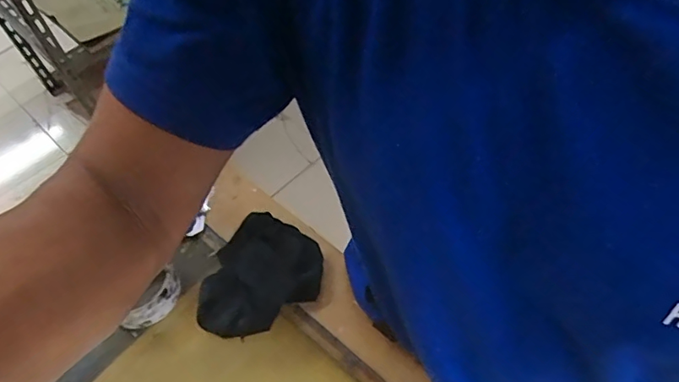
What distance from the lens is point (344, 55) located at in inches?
9.18

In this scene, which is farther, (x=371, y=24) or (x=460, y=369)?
(x=460, y=369)

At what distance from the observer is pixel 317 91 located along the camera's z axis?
0.872 ft

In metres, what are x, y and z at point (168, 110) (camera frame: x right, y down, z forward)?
(-0.091, -0.043, 0.271)

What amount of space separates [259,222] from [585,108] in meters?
0.43

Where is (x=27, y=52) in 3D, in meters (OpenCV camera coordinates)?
(-0.990, -0.438, 1.622)

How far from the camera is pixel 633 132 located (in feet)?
0.57

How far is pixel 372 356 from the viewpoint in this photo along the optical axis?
52.3cm

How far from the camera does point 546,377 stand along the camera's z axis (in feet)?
1.04

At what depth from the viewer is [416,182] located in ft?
0.79

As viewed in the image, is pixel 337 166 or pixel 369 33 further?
pixel 337 166

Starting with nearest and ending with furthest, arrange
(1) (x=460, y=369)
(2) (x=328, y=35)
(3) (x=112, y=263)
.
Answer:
1. (2) (x=328, y=35)
2. (3) (x=112, y=263)
3. (1) (x=460, y=369)

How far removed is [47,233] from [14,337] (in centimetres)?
5.2

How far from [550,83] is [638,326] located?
0.392 feet

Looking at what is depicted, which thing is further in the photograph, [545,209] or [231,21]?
[231,21]

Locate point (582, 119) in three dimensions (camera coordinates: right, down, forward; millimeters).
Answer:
(85, -25, 180)

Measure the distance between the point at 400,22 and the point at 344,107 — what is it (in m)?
0.06

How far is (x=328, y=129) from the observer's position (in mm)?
277

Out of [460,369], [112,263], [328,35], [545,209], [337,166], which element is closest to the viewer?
[545,209]

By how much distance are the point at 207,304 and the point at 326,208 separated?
27.0 cm

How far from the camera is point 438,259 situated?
0.28 m

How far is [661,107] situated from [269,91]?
0.19m

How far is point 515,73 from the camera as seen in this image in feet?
0.61
